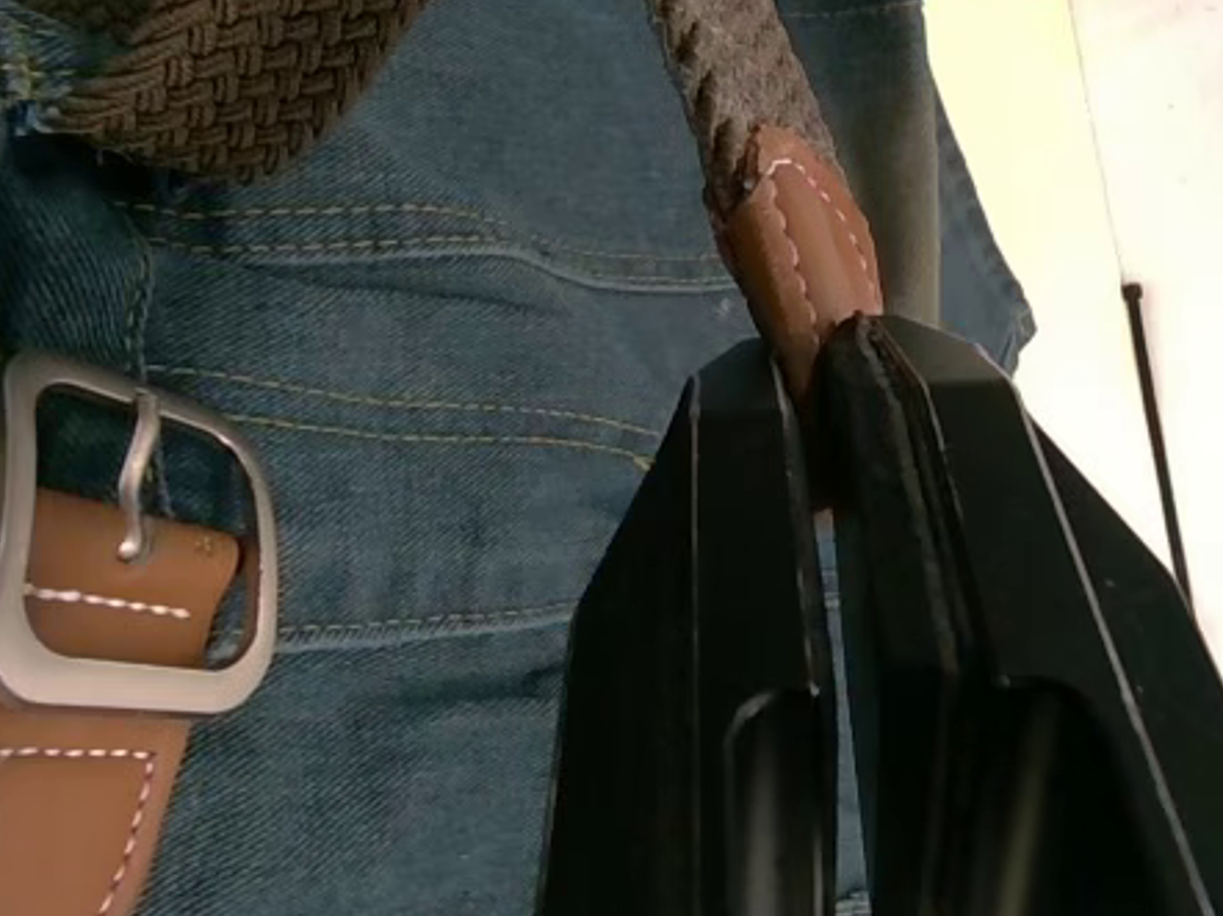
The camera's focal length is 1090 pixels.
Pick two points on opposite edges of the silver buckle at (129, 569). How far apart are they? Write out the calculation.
Real span ≈ 4.2 cm
Endpoints: (115, 708), (148, 392)
Span in pixels = sqrt((148 - 115)^2 + (708 - 392)^2) = 318 px
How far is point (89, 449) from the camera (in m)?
0.144
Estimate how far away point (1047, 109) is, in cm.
58.5
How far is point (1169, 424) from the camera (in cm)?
61.4
